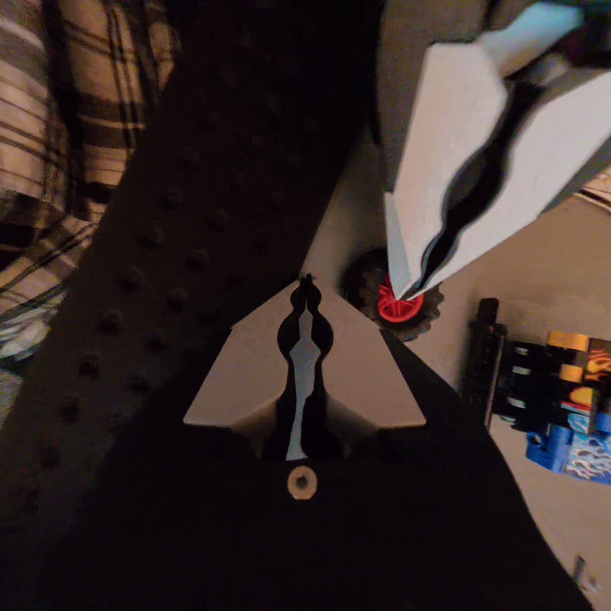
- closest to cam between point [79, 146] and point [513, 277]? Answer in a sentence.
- Pretty sure it's point [79, 146].
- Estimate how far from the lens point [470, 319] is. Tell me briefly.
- Approximately 7.1 inches.
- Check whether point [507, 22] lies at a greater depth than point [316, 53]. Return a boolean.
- false
